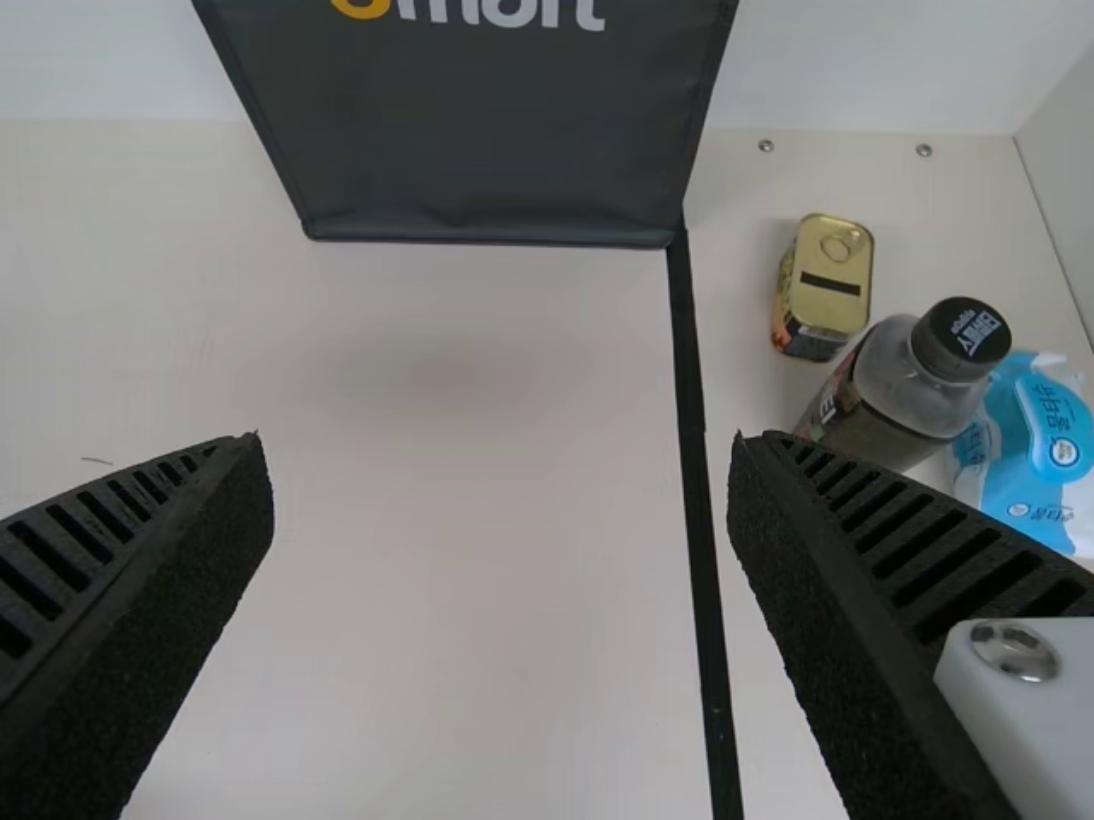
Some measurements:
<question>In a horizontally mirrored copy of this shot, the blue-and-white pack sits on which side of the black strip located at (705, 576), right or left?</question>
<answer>Left.</answer>
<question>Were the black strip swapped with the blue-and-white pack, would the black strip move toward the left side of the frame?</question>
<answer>No.</answer>
